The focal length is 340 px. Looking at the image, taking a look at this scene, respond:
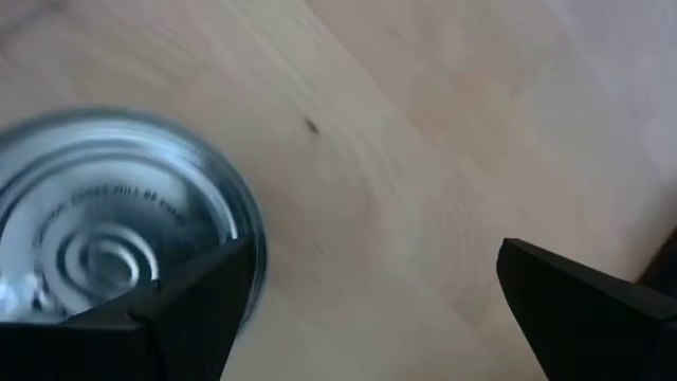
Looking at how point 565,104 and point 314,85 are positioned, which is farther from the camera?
point 565,104

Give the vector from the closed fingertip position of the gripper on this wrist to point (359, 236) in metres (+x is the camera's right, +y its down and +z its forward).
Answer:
(-0.003, -0.002, 0.025)

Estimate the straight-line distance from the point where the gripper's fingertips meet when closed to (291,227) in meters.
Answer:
0.032

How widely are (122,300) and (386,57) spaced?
0.112 m

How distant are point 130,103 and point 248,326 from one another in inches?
3.29

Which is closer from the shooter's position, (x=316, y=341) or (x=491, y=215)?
(x=316, y=341)

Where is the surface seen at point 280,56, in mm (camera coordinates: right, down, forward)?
(-20, -46, 116)

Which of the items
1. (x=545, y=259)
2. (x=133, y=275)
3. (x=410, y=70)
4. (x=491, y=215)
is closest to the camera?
(x=545, y=259)

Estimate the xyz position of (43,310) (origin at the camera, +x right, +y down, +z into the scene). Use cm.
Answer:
(-8.9, 3.5, 10.3)

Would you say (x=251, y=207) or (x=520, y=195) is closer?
(x=251, y=207)

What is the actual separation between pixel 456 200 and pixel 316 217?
6.2cm

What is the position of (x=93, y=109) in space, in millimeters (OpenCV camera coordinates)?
(-72, -25, 100)

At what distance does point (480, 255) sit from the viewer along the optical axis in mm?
154

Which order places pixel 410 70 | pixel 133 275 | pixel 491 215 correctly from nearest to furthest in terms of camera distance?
pixel 133 275
pixel 410 70
pixel 491 215

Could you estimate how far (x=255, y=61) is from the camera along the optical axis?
0.373 feet

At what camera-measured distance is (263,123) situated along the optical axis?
11.7 centimetres

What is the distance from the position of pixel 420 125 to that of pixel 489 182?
43mm

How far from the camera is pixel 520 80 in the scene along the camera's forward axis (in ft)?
0.491

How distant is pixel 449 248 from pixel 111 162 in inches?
5.07

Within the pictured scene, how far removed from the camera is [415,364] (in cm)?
15.0

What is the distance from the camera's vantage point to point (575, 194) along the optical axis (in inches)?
6.66

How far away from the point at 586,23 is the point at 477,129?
76 millimetres

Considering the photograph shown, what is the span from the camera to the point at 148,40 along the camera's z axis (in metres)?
0.103

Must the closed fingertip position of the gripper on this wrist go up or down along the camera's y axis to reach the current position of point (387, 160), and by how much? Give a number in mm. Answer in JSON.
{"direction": "up", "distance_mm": 31}

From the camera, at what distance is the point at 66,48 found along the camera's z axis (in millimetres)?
96

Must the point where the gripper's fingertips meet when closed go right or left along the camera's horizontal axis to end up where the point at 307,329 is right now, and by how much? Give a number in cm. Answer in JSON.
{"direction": "left", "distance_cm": 2.3}

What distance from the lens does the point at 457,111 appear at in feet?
0.464
